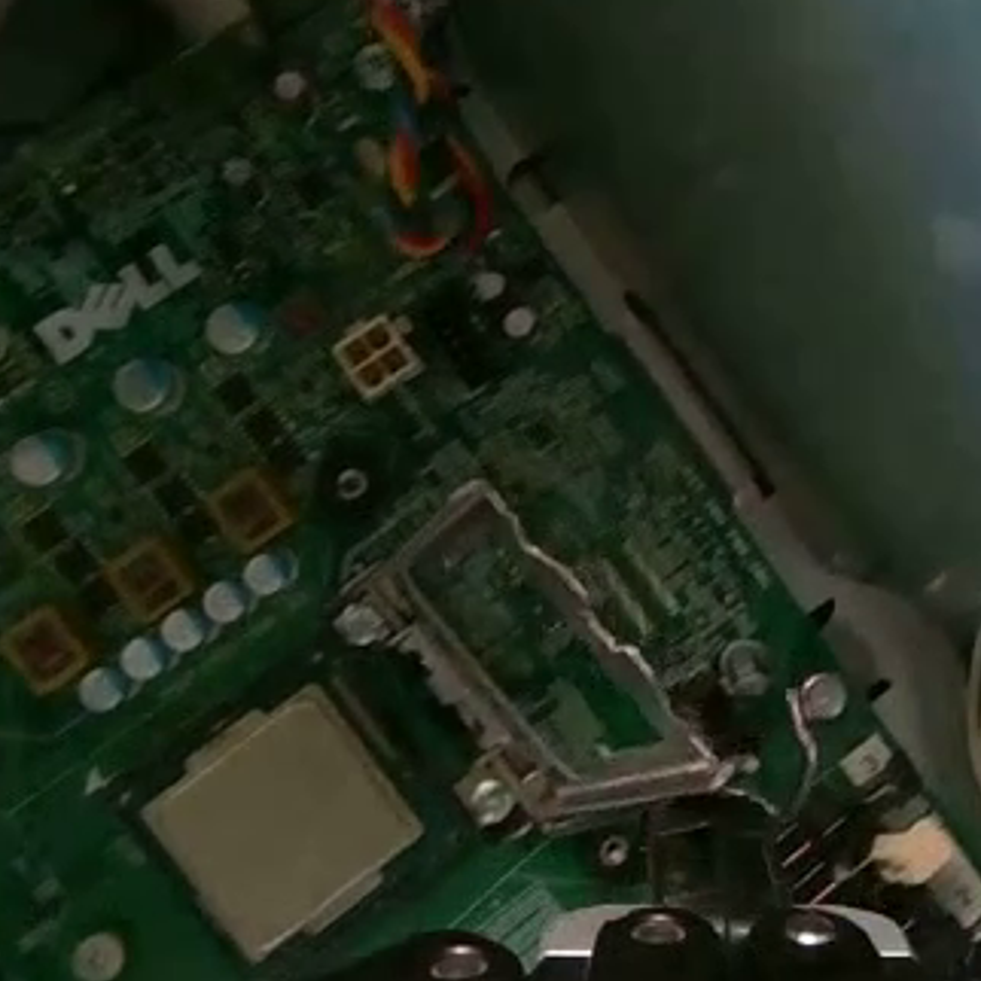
Input: how wide the cpu is? Use a full sentence.
Output: To grasp the cpu, the gripper must open about 34 mm.
Input: Measure the straight-line distance from the grey metal housing at (979, 162) to the cpu at (281, 821). Use a full sentence.
Output: The cpu lies at a distance from the grey metal housing of about 156 mm.
Input: What depth does the camera see the grey metal housing at? Use a full sentence.
Output: The grey metal housing has a depth from the camera of 87 mm.
